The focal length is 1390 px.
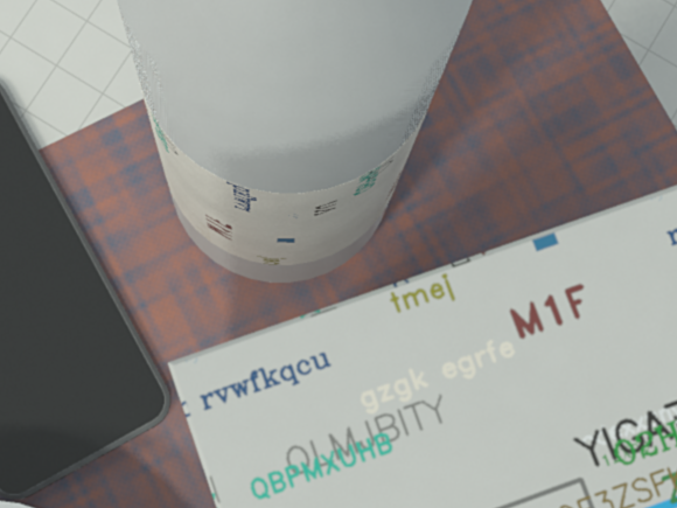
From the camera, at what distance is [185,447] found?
530 mm

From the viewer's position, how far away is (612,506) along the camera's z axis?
21.9 cm

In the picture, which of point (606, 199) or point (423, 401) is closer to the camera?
point (423, 401)

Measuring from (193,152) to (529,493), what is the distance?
0.19m

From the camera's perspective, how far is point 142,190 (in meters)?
0.55

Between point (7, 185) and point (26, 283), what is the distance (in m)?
0.04

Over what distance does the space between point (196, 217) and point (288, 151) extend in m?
0.14

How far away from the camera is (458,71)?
563 mm

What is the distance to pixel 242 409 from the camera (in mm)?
219

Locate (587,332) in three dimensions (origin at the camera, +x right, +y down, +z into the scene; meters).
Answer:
(0.040, 0.012, 0.224)

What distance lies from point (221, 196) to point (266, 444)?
0.669ft

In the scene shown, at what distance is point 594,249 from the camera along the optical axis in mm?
227

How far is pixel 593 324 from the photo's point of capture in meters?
0.22

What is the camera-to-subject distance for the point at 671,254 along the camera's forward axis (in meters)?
0.23

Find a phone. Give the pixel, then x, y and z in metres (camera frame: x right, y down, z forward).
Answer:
(0, 287), at (-0.129, 0.013, 0.529)

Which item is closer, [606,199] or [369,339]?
[369,339]

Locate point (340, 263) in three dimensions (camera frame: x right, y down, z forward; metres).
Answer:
(0.001, 0.004, 0.540)
